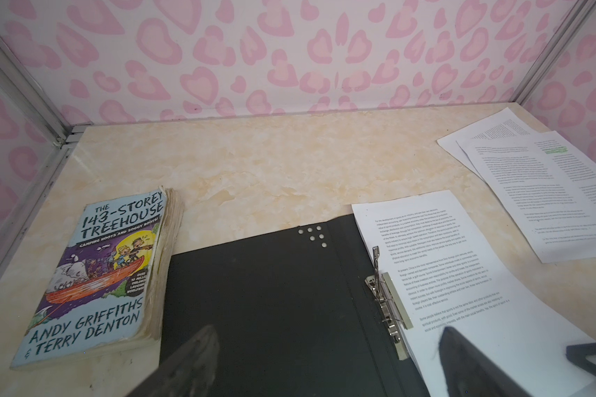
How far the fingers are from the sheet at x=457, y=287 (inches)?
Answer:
The distance separating the sheet at x=457, y=287 from the fingertips is 12.6 inches.
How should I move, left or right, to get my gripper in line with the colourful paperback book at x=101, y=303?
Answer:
Compared with the jaws, the colourful paperback book is off to the left.
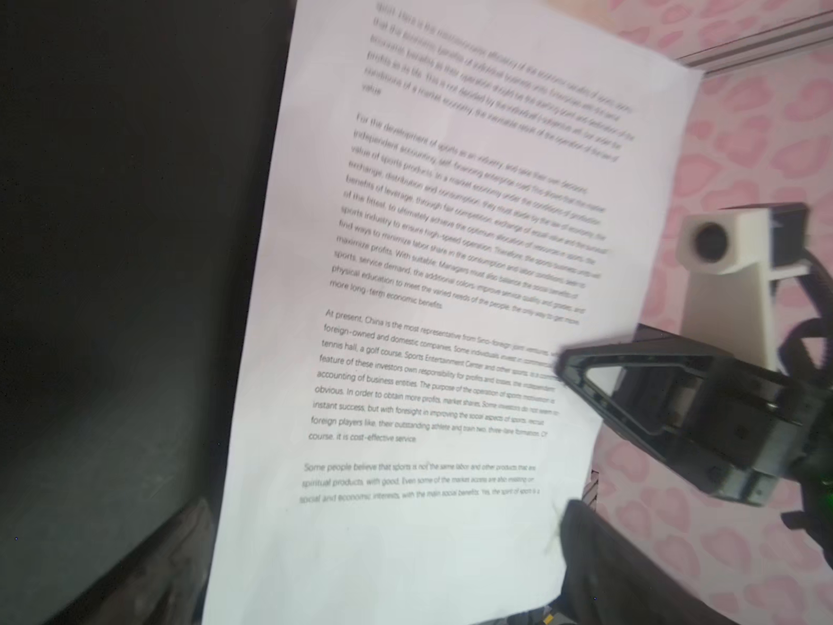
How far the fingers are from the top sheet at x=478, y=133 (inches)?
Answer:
The distance separating the top sheet from the fingertips is 6.5 inches.
